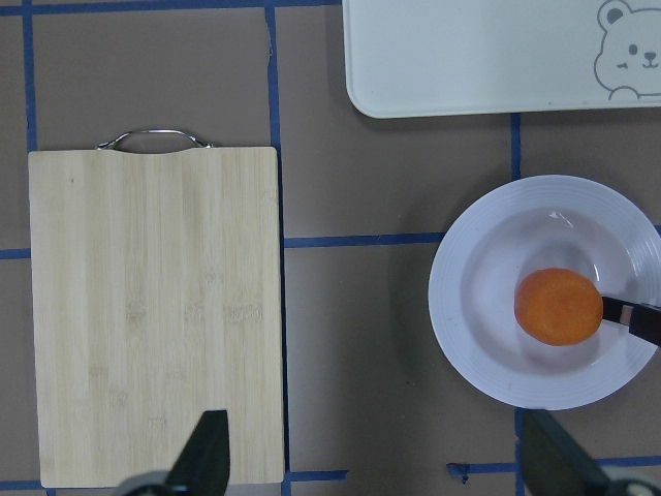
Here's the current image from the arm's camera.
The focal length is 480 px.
Operator: To get my fingers lined up with the bamboo cutting board at (157, 247), which way and how far do I move sideways?
Robot: 0.188 m to the left.
Operator: my fingertips and the white round plate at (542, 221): how far apart?
Robot: ~0.374 m.
Operator: Align with the orange: left or right?
Robot: Right.
Operator: Find the distance between the orange and the camera.
Robot: ~0.415 m.
Operator: find the forward offset of the bamboo cutting board at (157, 247) from the fingertips along the approach axis
Robot: ~0.315 m.
Operator: wrist view, how much up or down to line the jaws with the bamboo cutting board at (157, 247)?
Robot: 0.024 m up.
